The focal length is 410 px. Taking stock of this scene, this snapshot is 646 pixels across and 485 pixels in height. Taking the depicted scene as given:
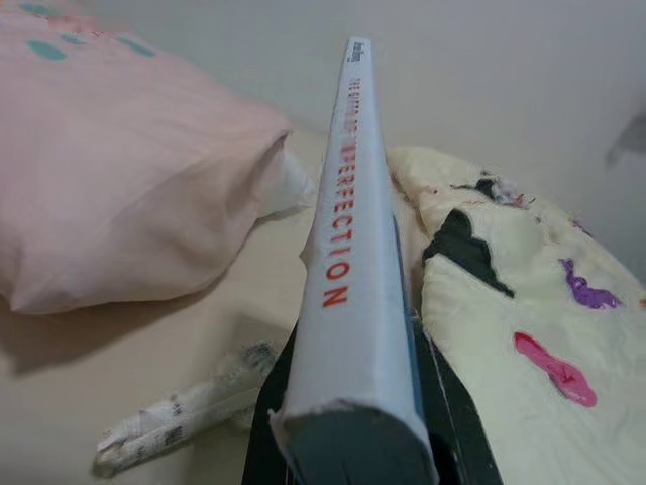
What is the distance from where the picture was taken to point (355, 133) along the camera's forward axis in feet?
0.410

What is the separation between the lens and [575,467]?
262mm

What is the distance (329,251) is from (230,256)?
0.289 metres

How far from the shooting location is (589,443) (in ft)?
0.925

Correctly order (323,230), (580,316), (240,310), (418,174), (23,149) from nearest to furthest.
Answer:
(323,230), (23,149), (240,310), (580,316), (418,174)

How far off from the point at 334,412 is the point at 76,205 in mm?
249

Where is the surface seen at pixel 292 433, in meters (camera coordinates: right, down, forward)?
(-0.005, 0.027, 0.058)

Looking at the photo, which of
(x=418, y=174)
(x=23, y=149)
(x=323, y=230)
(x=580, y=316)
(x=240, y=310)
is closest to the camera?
(x=323, y=230)

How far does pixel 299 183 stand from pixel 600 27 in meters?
0.813

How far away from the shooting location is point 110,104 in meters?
0.304

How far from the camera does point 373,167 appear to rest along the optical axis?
0.350 feet

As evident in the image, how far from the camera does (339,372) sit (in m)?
0.060

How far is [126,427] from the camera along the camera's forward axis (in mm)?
243

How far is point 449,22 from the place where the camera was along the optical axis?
0.887m

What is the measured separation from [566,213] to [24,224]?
1.113 meters

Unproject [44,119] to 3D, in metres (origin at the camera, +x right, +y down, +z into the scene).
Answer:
(-0.189, -0.083, 0.274)

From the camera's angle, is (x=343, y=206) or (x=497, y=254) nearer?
(x=343, y=206)

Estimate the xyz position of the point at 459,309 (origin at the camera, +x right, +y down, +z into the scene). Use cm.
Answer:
(12.7, 6.3, 39.0)

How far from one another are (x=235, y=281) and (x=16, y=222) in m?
0.185

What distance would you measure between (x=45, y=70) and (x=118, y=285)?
0.182 m

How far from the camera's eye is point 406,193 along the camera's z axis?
0.823m

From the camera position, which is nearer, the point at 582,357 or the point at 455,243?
the point at 582,357
